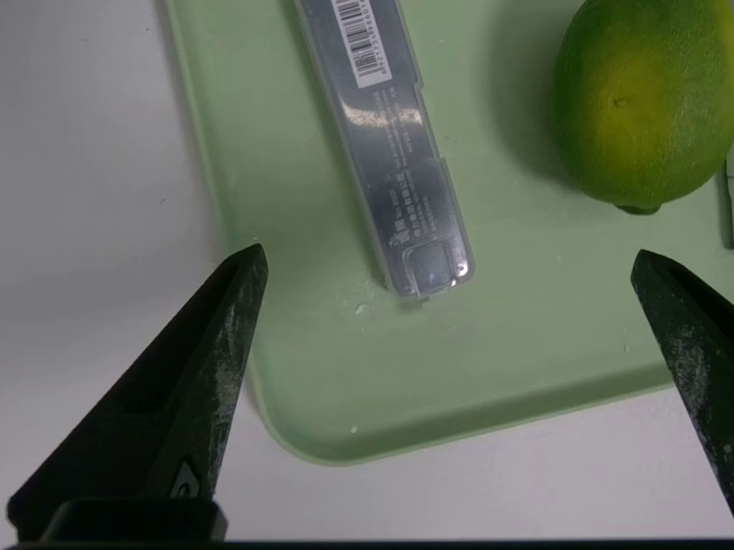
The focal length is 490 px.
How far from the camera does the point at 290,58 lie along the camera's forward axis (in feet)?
0.623

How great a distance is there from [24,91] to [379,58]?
0.418 ft

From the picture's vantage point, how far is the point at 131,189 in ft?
0.637

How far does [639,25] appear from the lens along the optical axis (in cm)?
14.5

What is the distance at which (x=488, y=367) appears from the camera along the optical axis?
217mm

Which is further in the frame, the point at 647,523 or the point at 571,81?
the point at 647,523

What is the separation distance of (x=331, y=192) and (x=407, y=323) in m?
0.063

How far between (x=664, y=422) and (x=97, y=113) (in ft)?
0.934

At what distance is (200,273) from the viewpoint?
0.202 m

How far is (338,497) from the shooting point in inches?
8.78

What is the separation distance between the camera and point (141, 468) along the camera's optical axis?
6.8 centimetres

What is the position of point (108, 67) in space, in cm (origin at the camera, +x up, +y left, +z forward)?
(7.5, 9.3, 18.7)

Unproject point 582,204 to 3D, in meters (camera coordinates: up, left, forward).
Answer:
(0.031, -0.095, 0.210)

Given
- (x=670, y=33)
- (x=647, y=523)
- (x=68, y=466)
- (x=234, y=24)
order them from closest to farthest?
1. (x=68, y=466)
2. (x=670, y=33)
3. (x=234, y=24)
4. (x=647, y=523)

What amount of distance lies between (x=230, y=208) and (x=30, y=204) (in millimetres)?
71

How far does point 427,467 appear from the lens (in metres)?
0.225

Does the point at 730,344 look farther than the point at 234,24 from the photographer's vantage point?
No

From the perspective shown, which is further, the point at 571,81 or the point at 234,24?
the point at 234,24

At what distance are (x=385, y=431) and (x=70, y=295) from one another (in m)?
0.137

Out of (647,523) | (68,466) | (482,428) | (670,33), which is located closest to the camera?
(68,466)

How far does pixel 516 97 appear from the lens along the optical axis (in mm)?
200

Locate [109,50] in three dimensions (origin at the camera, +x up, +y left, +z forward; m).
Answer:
(0.081, 0.092, 0.186)

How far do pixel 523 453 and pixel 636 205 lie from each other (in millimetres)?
127
